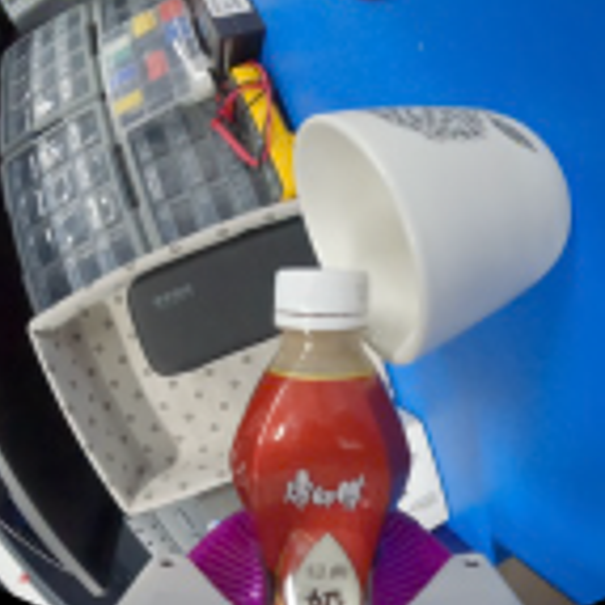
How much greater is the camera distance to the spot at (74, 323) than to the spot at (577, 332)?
Roughly 26.6 cm.
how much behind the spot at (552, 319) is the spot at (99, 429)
By about 22.5 cm.
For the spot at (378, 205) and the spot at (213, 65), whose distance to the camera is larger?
The spot at (213, 65) is further away.
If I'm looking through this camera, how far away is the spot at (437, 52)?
Roughly 14.0 cm from the viewpoint.
